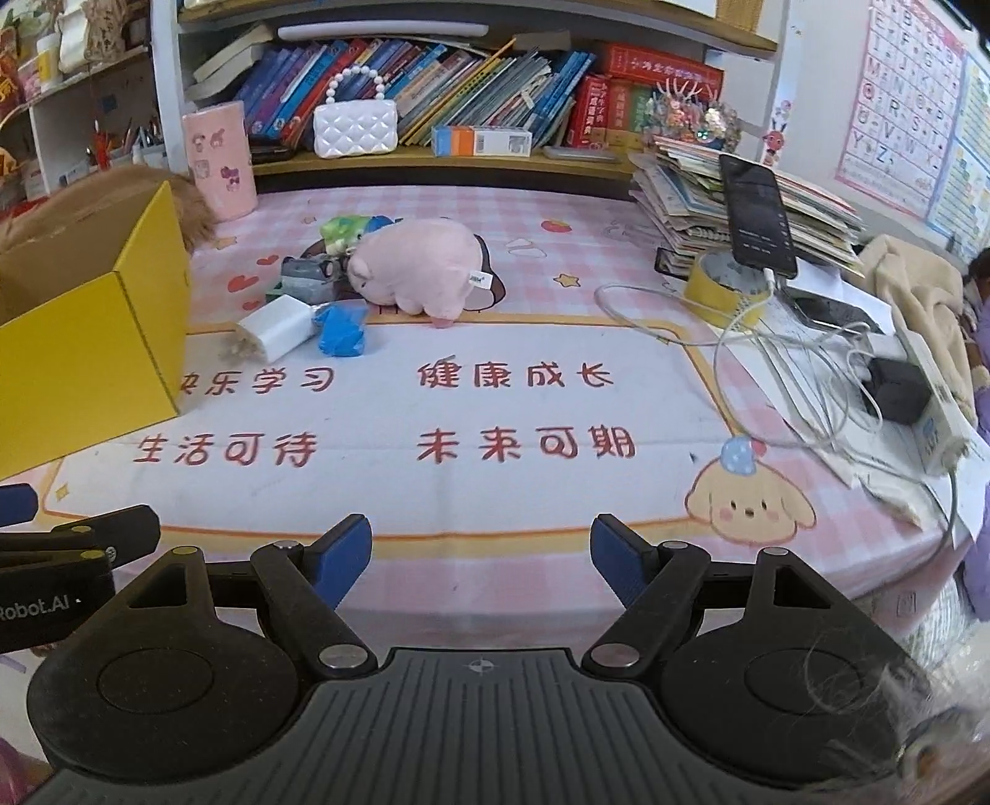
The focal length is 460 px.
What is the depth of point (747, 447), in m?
0.284
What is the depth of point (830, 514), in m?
0.244
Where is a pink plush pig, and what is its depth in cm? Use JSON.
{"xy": [414, 269], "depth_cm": 32.2}
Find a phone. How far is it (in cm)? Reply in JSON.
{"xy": [758, 217], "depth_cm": 38.1}
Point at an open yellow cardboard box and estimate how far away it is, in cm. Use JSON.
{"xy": [86, 347], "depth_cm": 20.3}
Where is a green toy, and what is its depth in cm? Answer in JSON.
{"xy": [346, 229], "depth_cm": 38.9}
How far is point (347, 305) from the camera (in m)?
0.363
